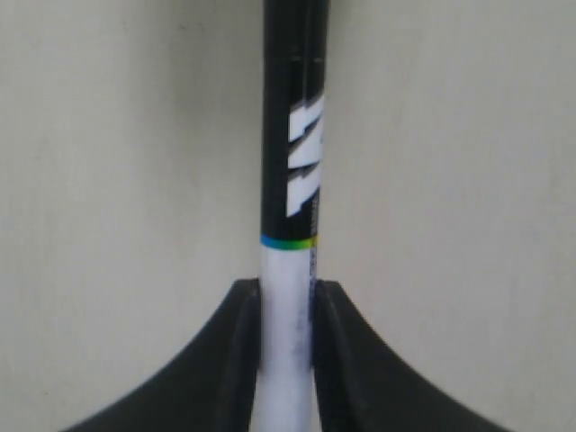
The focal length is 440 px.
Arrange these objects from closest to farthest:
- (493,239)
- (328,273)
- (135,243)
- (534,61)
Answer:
(534,61) → (493,239) → (328,273) → (135,243)

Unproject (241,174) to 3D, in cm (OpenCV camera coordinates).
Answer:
(-1.6, -0.8, 16.1)

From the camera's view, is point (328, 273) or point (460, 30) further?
point (328, 273)

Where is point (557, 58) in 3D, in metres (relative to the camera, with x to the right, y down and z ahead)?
(0.073, -0.037, 0.120)

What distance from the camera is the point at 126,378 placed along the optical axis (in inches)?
8.70

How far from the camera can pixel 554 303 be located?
0.143m

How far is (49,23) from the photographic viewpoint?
0.164 meters

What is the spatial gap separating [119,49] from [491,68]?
0.123m

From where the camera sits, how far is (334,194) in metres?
0.153

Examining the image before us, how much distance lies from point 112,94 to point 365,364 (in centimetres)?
13.6

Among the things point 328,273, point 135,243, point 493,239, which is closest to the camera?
point 493,239

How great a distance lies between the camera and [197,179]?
168 mm

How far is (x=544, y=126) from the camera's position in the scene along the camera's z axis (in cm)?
12.6

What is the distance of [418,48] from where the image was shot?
129mm

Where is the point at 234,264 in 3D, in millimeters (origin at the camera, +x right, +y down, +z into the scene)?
(-21, 27, 177)

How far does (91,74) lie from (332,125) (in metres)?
0.093

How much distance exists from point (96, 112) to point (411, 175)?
0.120 meters

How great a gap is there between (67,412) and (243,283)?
0.655 feet

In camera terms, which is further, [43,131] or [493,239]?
[43,131]

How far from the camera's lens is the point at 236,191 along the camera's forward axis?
165 millimetres

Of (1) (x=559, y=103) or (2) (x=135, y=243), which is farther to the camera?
(2) (x=135, y=243)

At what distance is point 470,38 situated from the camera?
0.125 m

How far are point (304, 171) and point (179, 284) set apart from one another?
115mm
